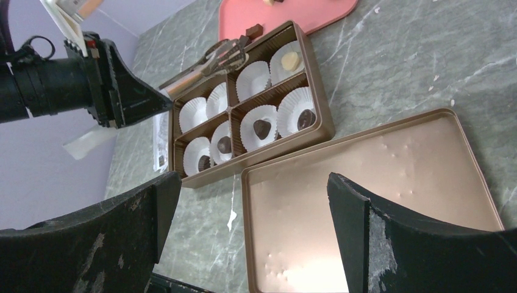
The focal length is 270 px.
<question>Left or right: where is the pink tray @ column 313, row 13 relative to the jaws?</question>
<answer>right</answer>
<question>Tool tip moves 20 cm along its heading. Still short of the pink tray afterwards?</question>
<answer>yep</answer>
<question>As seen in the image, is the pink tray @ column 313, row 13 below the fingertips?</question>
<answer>nope</answer>
